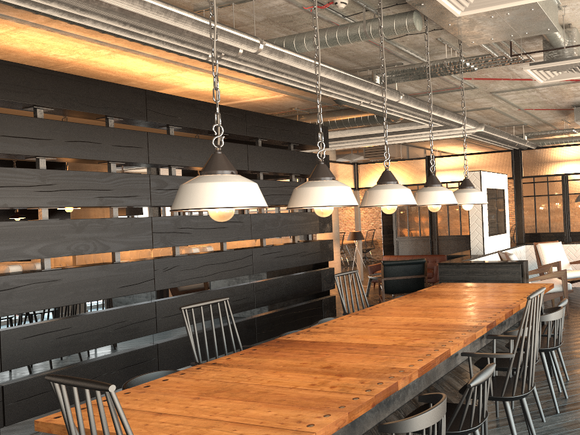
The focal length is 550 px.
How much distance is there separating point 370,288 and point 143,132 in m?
6.85

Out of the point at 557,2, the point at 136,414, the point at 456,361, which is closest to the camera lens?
the point at 136,414

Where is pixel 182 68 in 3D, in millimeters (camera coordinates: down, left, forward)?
(-1528, 1032, 6241)

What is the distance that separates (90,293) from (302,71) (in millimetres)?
2485

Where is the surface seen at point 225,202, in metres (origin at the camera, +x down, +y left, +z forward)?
(-0.06, 0.22, 2.23)

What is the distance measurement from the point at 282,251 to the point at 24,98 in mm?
3015

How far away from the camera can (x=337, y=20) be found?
4552 millimetres

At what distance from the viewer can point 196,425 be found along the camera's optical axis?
215 cm

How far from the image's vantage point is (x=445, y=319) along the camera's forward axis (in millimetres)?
3522

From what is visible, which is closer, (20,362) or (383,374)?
(383,374)

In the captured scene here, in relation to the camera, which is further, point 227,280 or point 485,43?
point 227,280

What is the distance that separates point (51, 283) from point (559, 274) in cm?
553

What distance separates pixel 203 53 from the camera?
441 centimetres

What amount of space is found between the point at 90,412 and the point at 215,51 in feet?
4.49

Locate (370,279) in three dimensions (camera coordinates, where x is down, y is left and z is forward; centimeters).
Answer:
(116, -146, 1029)

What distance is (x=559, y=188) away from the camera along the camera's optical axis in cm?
1076

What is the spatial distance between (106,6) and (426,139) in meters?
6.24

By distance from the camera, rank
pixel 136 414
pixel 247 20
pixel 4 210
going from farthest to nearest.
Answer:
pixel 4 210
pixel 247 20
pixel 136 414

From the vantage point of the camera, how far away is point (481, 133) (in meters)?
8.13

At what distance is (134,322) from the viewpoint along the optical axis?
5.46 m

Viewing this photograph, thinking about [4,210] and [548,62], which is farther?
[4,210]

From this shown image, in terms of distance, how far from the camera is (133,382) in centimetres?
317

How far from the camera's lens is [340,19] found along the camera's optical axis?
14.8 feet
